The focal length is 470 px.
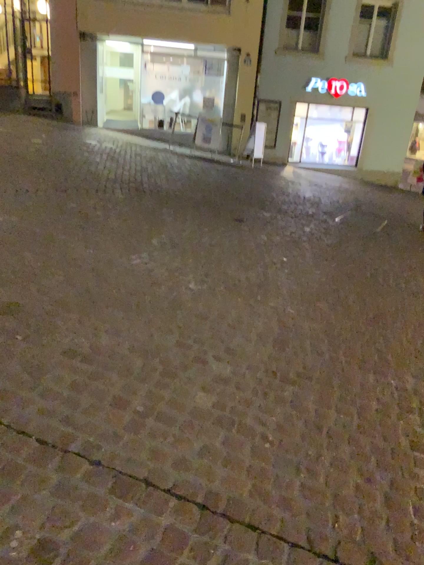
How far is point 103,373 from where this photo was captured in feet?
7.36

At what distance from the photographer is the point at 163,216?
4.89 metres

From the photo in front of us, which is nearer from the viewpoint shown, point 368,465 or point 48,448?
point 48,448

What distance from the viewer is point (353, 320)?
3.38 metres

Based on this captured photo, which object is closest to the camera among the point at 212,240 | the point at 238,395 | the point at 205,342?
the point at 238,395

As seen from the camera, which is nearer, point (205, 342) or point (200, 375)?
point (200, 375)

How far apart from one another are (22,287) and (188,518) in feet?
6.62

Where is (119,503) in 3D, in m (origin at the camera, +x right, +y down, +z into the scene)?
(-0.30, 0.75, 1.55)

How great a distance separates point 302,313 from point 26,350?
186 cm

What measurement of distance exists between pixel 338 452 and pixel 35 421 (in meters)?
1.25

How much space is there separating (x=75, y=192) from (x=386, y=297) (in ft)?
10.6

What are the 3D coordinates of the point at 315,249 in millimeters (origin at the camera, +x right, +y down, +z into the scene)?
(1106, -285, 4938)

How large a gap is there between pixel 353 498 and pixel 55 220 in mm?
3367

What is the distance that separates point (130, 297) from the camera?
3.10 m

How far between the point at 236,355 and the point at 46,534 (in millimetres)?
1411

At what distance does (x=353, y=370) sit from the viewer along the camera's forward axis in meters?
2.67

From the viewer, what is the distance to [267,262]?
14.1ft

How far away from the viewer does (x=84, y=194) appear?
490 centimetres

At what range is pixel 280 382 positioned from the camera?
243cm

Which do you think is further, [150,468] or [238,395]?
[238,395]

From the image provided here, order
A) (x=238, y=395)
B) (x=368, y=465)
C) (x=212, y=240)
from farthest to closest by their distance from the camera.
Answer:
(x=212, y=240), (x=238, y=395), (x=368, y=465)

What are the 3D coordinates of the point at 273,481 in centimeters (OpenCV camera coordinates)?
(23, 77, 175)

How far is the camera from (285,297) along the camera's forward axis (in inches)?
140
